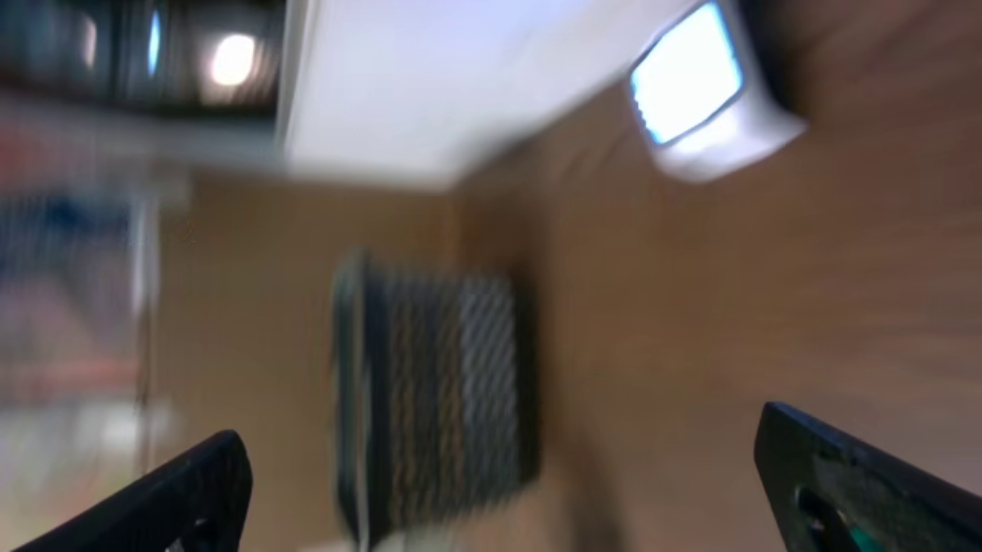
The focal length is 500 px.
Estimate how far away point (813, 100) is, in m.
0.39
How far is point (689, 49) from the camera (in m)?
0.40
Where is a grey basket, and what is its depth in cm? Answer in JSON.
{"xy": [438, 400], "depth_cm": 68.1}
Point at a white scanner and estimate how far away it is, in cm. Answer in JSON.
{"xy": [709, 89], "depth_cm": 38.5}
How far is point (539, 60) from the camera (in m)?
0.57
